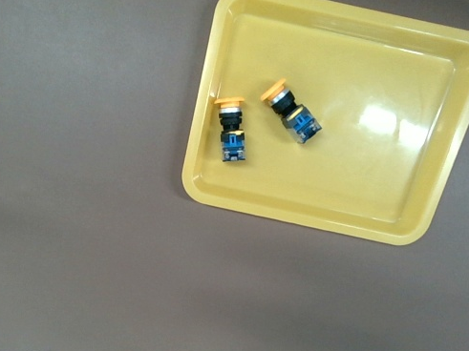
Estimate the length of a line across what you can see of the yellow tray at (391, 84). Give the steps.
True size ≈ 33.5 cm
Opposite edges: (199, 87), (460, 144)
Size in the image = sqrt((460 - 199)^2 + (144 - 87)^2) = 267 px
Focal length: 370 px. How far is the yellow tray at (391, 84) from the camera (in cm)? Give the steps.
Distance from the camera = focal length * true size / size in the image = 370 * 33.5 / 267 = 46.4 cm
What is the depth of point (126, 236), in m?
0.534
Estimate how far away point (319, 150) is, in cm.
49.2
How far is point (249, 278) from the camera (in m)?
0.539
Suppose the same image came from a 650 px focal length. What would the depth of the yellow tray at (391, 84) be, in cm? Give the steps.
Distance from the camera = focal length * true size / size in the image = 650 * 33.5 / 267 = 81.6 cm
